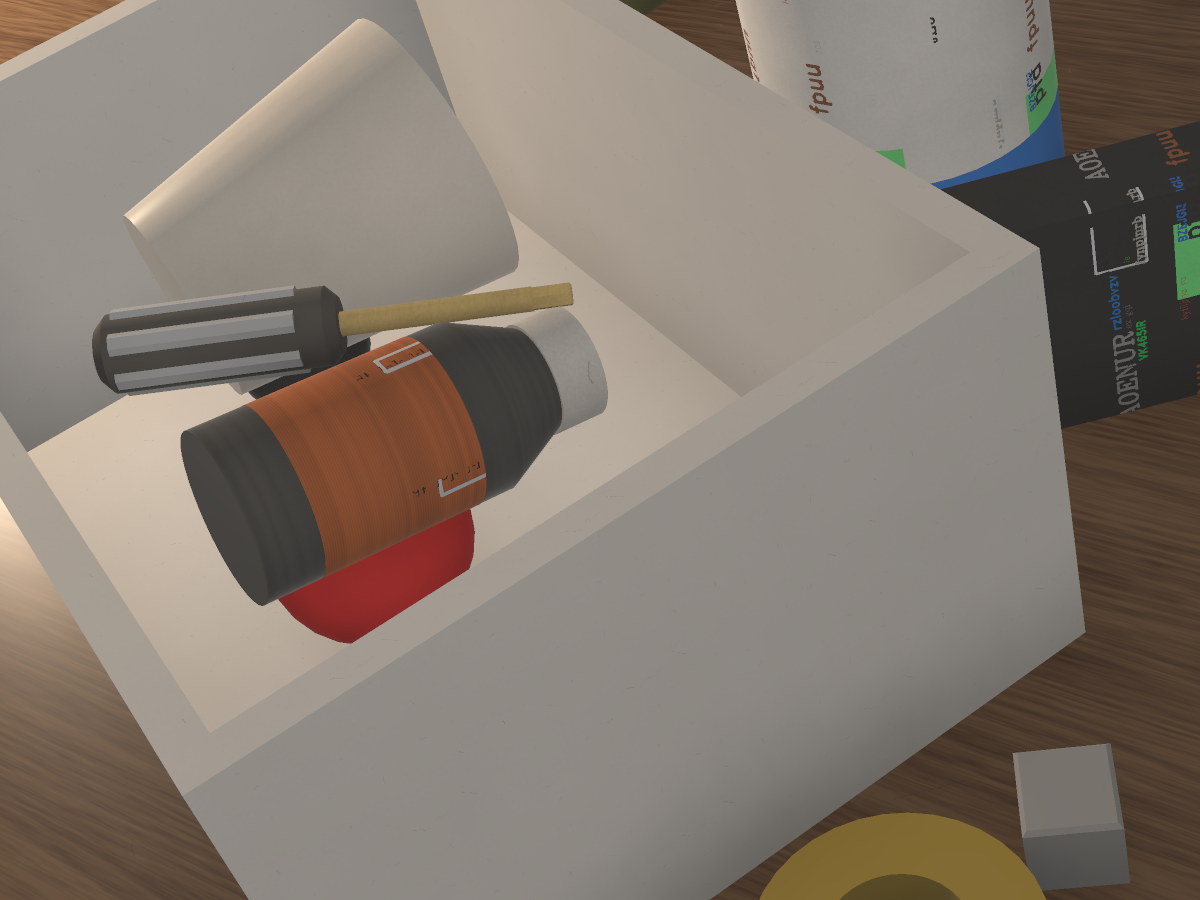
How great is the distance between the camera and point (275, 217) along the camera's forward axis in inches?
20.32

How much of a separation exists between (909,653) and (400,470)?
124 mm

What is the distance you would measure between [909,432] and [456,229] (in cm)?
17.4

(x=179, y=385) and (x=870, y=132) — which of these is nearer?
(x=179, y=385)

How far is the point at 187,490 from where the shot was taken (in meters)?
0.595

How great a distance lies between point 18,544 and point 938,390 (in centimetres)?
32.4

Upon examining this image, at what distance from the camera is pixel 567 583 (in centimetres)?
37.0

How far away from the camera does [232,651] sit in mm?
539

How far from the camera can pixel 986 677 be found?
18.14 inches

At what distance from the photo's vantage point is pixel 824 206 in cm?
44.7

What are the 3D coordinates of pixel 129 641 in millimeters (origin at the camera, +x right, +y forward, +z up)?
(-91, 377, -37)

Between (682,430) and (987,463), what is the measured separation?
0.151 m

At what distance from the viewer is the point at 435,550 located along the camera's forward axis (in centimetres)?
49.6

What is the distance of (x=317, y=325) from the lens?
18.89 inches

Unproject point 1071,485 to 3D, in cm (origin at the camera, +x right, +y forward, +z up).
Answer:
(12.4, 51.0, -0.9)

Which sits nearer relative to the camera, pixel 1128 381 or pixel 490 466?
pixel 490 466
